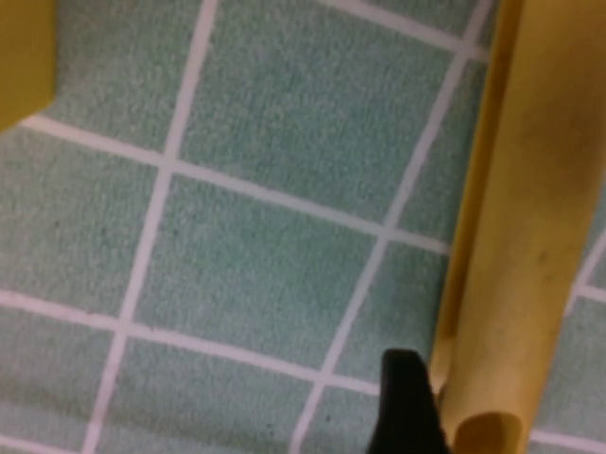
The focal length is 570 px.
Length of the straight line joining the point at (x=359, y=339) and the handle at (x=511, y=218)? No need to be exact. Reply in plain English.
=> Roughly 5 cm in a straight line.
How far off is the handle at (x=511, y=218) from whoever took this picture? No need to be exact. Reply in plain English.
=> Close to 10 cm.
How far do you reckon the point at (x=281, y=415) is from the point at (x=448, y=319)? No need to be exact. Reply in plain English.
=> The distance is about 5 cm.
